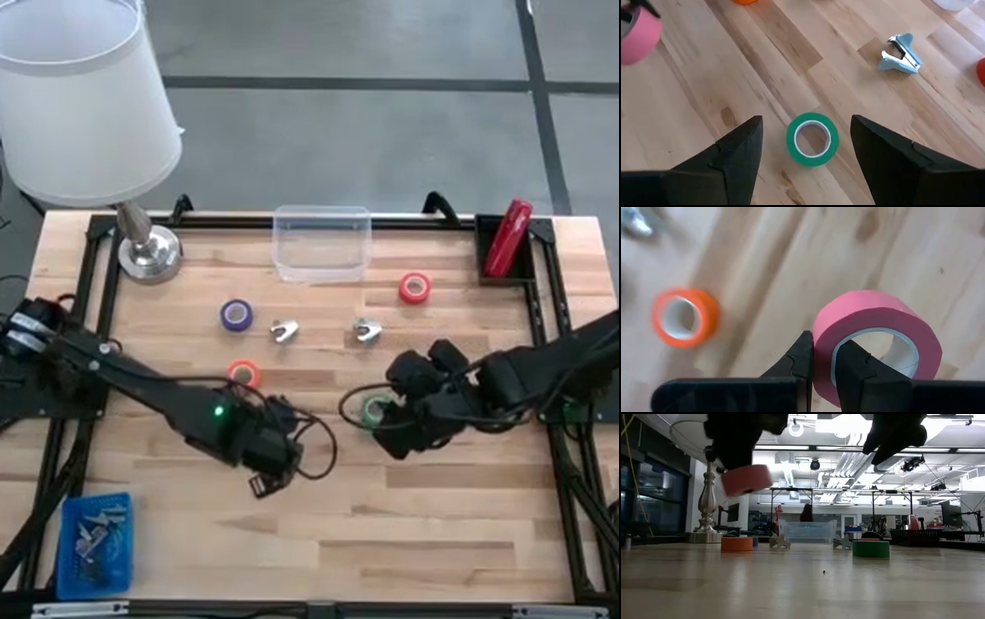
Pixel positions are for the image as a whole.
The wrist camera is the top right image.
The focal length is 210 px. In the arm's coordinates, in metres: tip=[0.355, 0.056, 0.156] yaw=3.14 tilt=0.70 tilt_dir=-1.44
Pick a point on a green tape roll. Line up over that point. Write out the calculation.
Green tape roll: at (812, 141)
Going straight down, the gripper lands at: (813, 145)
Gap right in the image ≈ -0.002 m
Gap up in the image ≈ 0.006 m
Image right, in the arm's axes = (cos(yaw), sin(yaw)) = (cos(3.14), sin(3.14)) = (-1.000, 0.002)
Image up, in the arm's axes = (-sin(yaw), cos(yaw)) = (-0.002, -1.000)
Move = gap right × image right + gap up × image up = -0.002 × (-1.000, 0.002) + 0.006 × (-0.002, -1.000) = (0.002, -0.006) m
Goal = tip + move = (0.355, 0.056) + (0.002, -0.006) = (0.357, 0.050) m
Length of the move = √(0.002² + (-0.006)²) = 0.006 m
Lined up before the move (within 0.02 m)? 0.006 < 0.02, so yes
